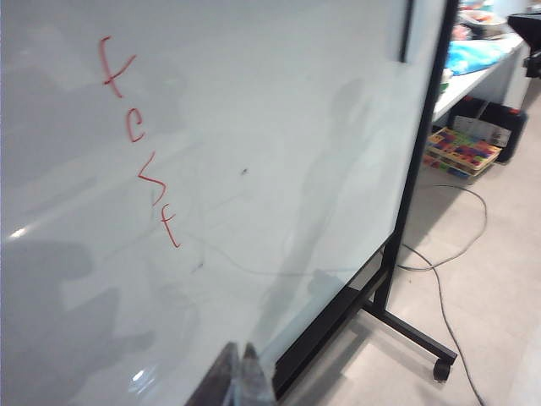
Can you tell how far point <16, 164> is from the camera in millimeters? About 242 mm.
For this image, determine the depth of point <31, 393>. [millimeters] About 322 mm.
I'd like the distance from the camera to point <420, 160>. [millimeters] It's 945 mm away.
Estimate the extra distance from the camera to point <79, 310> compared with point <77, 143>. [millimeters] Close to 60 mm.
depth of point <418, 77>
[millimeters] I'd estimate 732 mm.
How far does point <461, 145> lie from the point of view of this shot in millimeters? The depth is 2247 mm.
